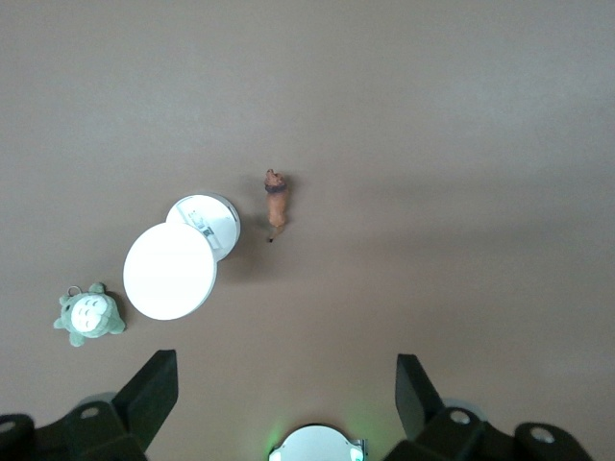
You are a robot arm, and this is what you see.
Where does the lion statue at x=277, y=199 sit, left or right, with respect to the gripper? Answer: left
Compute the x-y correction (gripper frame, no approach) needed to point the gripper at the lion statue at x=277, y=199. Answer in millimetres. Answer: left: 42 millimetres / up: 80 millimetres
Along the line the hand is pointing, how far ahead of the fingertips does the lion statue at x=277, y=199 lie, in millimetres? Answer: about 421 millimetres
